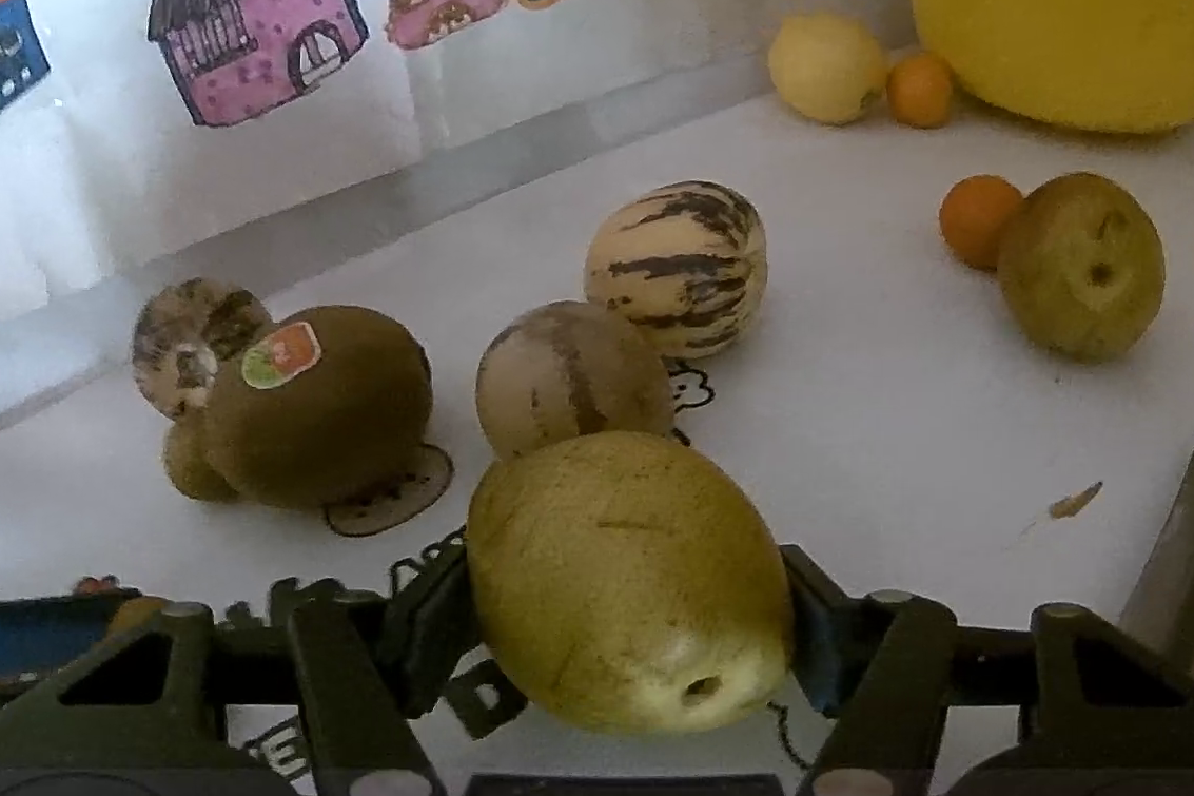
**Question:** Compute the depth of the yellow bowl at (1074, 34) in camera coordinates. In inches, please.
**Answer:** 11 inches

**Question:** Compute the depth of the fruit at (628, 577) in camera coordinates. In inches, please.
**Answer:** 4 inches

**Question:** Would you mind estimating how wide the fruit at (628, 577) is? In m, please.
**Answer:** 0.05 meters

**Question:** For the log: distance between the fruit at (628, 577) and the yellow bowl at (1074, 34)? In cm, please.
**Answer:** 30 centimeters

